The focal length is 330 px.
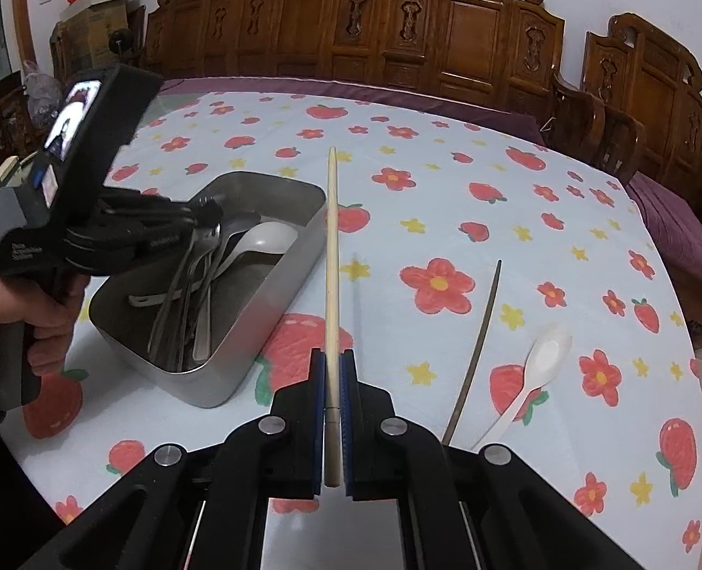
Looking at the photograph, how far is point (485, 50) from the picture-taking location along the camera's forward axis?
3.063 ft

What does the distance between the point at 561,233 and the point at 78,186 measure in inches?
18.49

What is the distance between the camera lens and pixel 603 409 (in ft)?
0.683

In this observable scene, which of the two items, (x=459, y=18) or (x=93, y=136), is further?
(x=459, y=18)

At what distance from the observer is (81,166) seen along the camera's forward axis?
0.105 m

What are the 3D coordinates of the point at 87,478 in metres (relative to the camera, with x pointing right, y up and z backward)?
(-0.185, -0.141, -0.150)

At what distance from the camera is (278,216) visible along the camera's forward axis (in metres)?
0.336

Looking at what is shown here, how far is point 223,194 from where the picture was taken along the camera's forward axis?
31.5 centimetres

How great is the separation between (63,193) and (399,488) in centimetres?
16.6

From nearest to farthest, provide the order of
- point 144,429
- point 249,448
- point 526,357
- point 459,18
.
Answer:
point 249,448
point 144,429
point 526,357
point 459,18

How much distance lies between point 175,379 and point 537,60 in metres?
1.384

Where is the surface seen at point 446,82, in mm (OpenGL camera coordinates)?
(371, 754, -1050)

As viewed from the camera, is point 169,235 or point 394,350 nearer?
point 169,235

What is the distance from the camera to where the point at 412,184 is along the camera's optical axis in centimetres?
40.5

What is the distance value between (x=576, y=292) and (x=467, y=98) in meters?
1.056

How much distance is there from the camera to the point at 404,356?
0.244 m

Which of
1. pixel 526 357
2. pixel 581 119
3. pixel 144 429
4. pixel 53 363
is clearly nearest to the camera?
pixel 53 363

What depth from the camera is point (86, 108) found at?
0.098m

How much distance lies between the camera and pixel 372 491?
0.064 metres

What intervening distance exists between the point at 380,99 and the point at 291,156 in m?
0.731

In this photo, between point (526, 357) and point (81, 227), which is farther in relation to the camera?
point (526, 357)

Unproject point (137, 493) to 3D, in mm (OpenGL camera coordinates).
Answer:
(-42, -42, -46)

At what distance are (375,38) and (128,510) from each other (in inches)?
56.07
